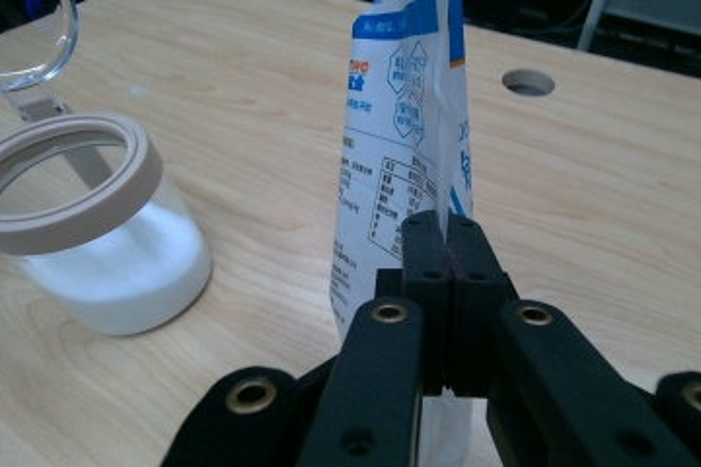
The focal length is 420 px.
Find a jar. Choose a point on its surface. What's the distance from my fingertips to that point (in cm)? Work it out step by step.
Where the fingertips would meet: at (435, 258), depth ≈ 11.2 cm
Jar: at (94, 230), depth ≈ 17.6 cm
Forward = object depth - fingertip depth = 17.6 - 11.2 = 6.4 cm
Right of the fingertips ≈ -13.8 cm
Down from the fingertips ≈ -0.8 cm
Total distance = √(forward² + right² + down²) = √(6.4² + (-13.8)² + (-0.8)²) = 15.2 cm
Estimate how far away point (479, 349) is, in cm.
8.1
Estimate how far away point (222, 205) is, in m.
0.30
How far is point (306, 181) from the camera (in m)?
0.31
